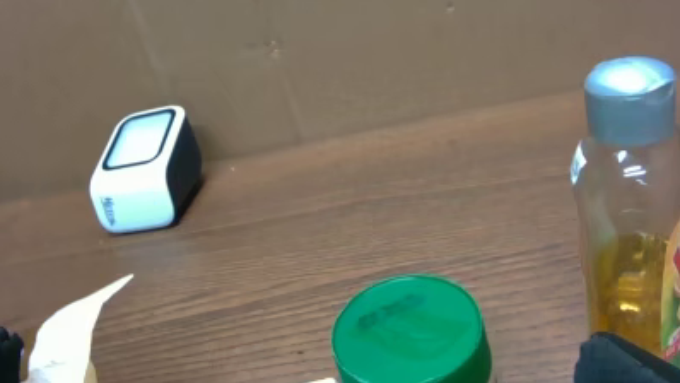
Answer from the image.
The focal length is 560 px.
In camera coordinates, the spot at [424, 199] has a depth of 18.9 in.
From the spot at [530, 31] to the spot at [246, 79] it is 12.1 in.
The vector from the spot at [94, 0] to the spot at [535, 377] has a length of 22.5 in.
Along the camera's viewing axis, the spot at [535, 377] is 12.0 in out.
